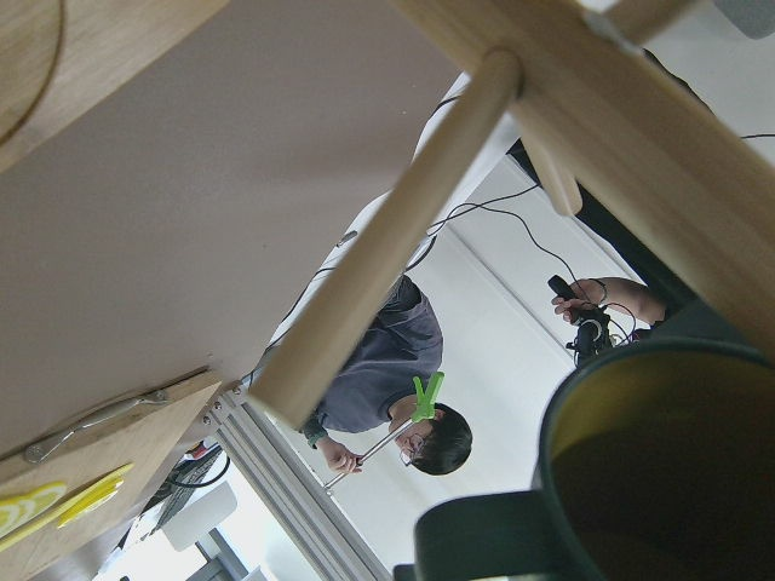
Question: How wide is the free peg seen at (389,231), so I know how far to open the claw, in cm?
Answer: Something like 1 cm.

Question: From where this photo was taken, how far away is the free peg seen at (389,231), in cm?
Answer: Approximately 10 cm.

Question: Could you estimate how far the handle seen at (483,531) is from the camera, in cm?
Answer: Roughly 11 cm from the viewpoint.

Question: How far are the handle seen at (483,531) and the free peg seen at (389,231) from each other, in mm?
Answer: The distance is about 63 mm.

